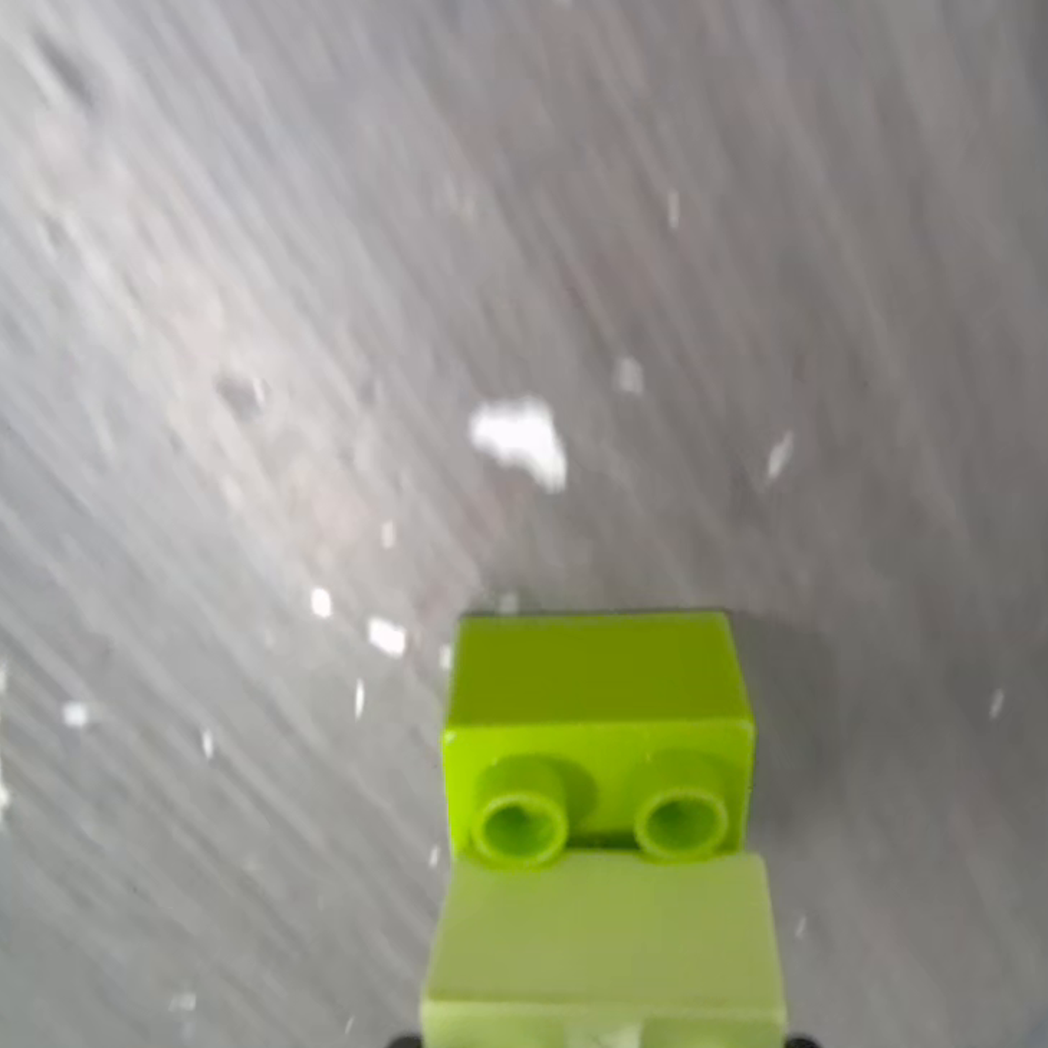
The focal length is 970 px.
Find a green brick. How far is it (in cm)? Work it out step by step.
Position in the image: (597, 739)
Edges: (443, 743), (753, 736)
Apparent size = √((753 − 443)² + (743 − 736)²) = 310 px
Actual size ≈ 3.0 cm
Depth = focal length × actual size / apparent size = 970 × 3.0 / 310 = 9.4 cm
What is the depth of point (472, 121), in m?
0.086
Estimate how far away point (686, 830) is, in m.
0.097
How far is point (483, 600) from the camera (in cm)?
10.9
